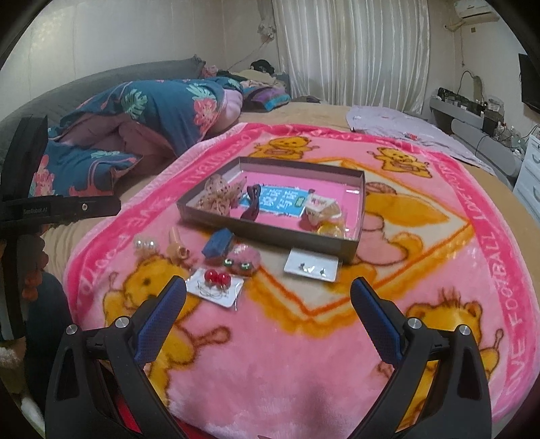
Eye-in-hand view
Next, the distance between the shallow grey box at pixel (270, 238) and the spot at (254, 50). Answer in inches. Just the number. Answer: 116.3
the spot at (232, 382) vs the folded blue floral quilt at pixel (142, 118), which is further away Answer: folded blue floral quilt at pixel (142, 118)
